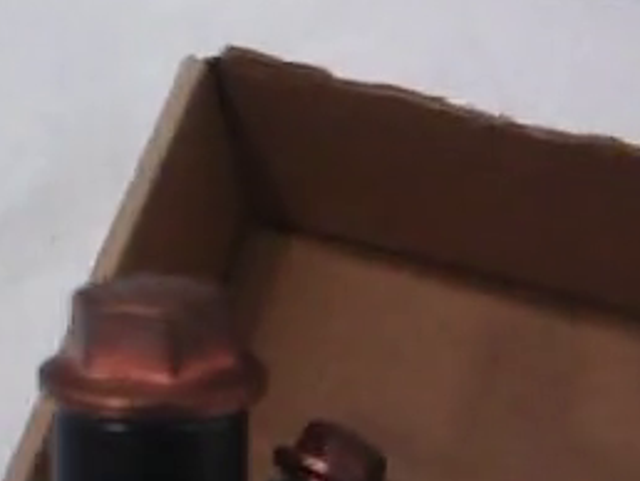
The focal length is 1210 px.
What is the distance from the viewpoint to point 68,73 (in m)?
0.297

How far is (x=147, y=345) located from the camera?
99 mm

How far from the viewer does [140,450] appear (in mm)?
97

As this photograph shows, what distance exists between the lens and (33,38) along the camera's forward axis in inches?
11.93

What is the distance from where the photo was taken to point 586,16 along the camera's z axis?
11.63 inches

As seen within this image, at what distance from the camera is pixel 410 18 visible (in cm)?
29.8
